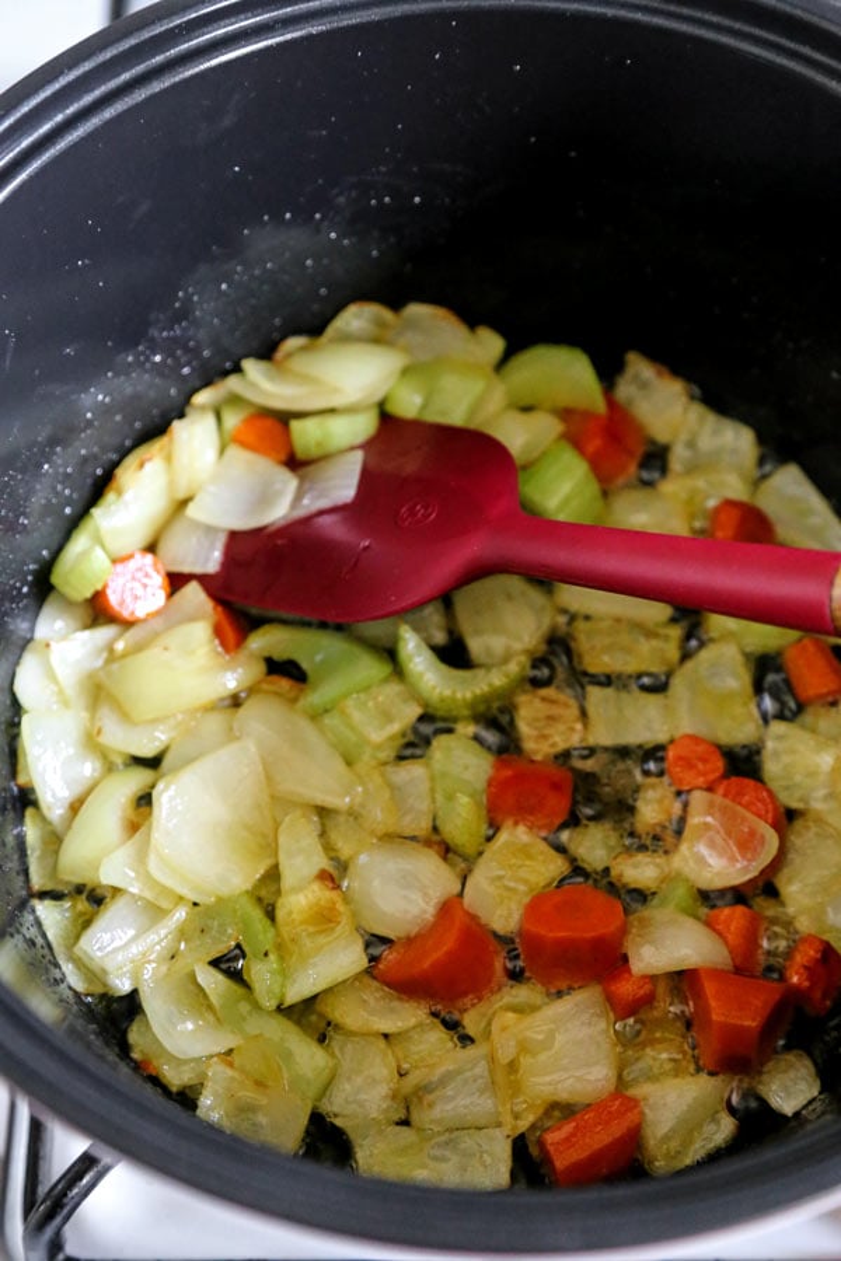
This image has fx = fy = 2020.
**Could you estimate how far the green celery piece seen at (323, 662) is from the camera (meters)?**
0.419 m

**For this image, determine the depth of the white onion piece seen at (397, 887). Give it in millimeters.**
394 mm

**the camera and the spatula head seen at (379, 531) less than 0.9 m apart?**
yes

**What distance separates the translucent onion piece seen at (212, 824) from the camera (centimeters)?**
39.4 cm

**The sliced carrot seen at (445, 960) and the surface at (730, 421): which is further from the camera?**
the surface at (730, 421)

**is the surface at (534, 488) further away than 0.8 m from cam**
no

